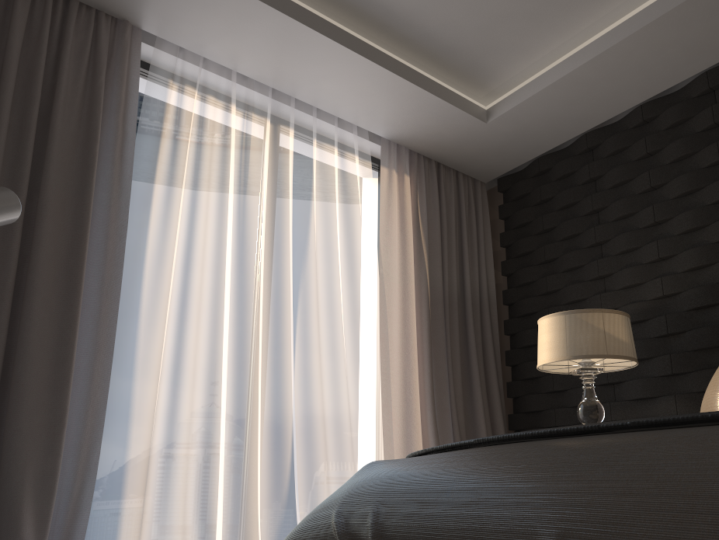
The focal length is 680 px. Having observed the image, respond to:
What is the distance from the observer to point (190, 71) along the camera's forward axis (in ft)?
11.0

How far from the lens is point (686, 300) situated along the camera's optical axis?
3.23m

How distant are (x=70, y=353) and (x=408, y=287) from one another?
1921 mm

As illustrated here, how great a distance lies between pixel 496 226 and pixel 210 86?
2.18 m

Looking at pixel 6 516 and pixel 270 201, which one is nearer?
pixel 6 516

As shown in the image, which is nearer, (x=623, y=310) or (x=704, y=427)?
(x=704, y=427)

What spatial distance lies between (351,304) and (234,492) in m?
1.16

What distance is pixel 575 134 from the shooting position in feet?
13.2

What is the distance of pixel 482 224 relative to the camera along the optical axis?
457cm

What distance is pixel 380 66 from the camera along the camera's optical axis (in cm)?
344

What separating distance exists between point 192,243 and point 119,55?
2.87 ft

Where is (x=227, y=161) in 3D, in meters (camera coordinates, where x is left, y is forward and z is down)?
(0.63, 3.38, -0.52)

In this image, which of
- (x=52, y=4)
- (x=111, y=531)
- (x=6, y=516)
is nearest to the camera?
(x=6, y=516)

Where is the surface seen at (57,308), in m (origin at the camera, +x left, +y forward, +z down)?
(1.11, 2.66, 0.14)

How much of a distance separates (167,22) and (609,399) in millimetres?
2878

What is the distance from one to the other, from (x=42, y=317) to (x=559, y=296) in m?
2.72

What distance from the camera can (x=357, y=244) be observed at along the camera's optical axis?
3843 mm

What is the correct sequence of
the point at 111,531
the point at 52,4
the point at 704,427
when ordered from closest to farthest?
the point at 704,427 → the point at 111,531 → the point at 52,4

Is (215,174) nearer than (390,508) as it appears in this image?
No

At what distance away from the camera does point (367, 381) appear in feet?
12.1

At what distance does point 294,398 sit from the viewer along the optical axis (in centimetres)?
335

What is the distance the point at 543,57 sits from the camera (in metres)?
3.60

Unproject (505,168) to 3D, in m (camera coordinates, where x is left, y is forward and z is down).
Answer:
(-0.98, 4.51, -0.68)
